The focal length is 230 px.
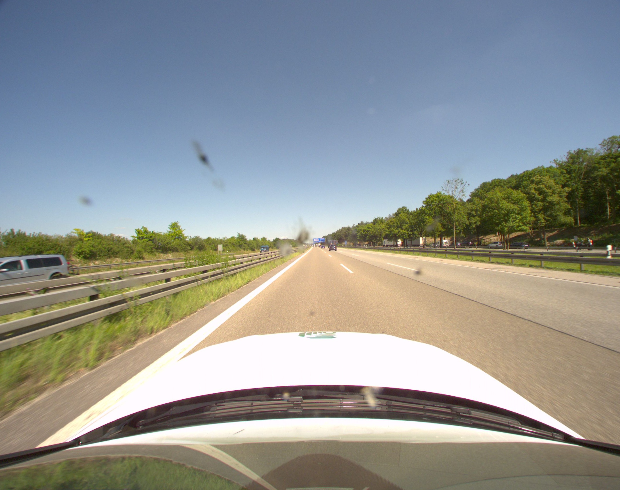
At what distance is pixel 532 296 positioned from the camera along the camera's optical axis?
247 inches

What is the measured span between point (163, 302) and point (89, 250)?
38.2 metres

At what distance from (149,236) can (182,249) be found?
10.3m

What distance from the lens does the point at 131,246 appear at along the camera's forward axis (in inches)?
1555

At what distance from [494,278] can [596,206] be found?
82.5 metres

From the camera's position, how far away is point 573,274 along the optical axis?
1023 cm

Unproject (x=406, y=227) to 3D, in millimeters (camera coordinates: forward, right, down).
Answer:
(65428, 25897, -4429)

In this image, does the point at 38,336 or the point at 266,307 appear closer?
the point at 38,336

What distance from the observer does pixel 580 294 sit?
20.9 ft

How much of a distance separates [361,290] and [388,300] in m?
1.41

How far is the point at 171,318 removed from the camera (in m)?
4.68

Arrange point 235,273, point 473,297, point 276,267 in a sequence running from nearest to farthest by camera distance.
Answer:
1. point 473,297
2. point 235,273
3. point 276,267

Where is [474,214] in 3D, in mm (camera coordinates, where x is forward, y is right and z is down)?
(68769, 47593, -8384)

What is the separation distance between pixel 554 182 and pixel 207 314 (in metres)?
66.7

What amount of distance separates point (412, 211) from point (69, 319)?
71.8 m

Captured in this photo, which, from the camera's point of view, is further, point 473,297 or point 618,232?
point 618,232

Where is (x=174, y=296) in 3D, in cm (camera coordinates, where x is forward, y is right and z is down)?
(580, -349, 129)

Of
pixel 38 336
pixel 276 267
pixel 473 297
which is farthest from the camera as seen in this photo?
pixel 276 267

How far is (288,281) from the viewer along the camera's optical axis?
9763 mm

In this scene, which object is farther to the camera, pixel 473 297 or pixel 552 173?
pixel 552 173

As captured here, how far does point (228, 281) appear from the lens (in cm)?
818

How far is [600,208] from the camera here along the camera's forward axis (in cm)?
5952

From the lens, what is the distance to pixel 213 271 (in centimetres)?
794
